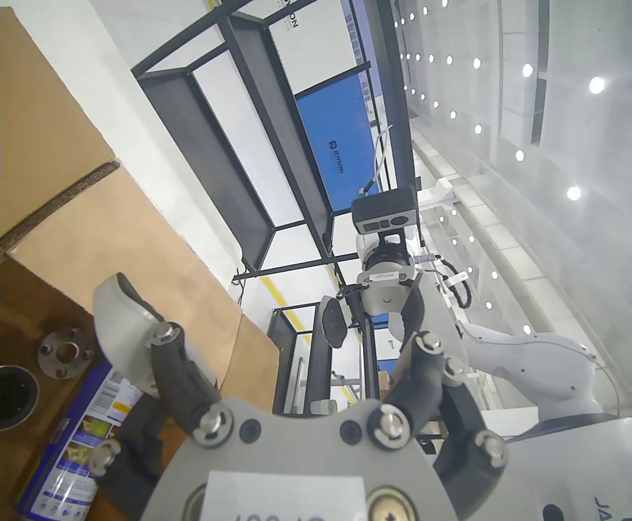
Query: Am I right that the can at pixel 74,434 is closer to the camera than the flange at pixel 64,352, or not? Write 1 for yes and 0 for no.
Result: 1
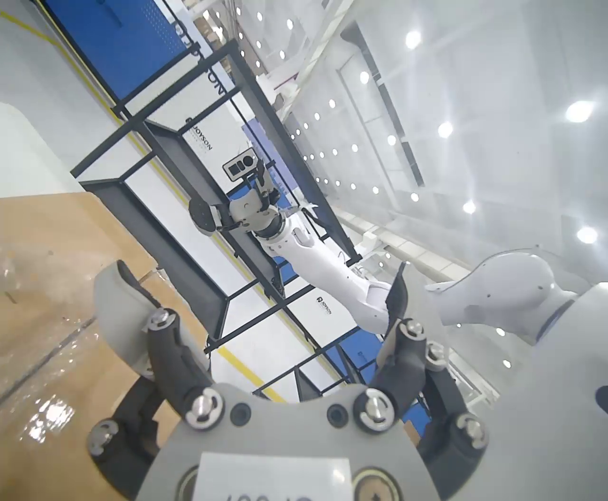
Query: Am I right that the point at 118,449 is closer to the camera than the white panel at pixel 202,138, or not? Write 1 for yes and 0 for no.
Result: 1
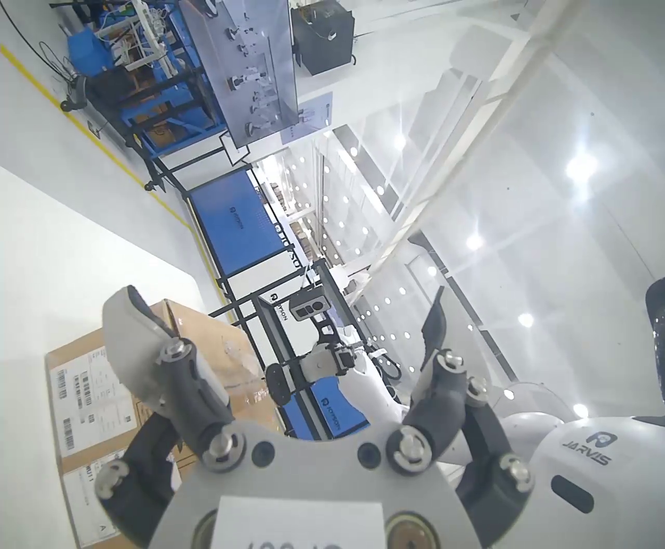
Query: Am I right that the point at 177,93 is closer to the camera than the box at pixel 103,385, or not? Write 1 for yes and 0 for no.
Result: 0
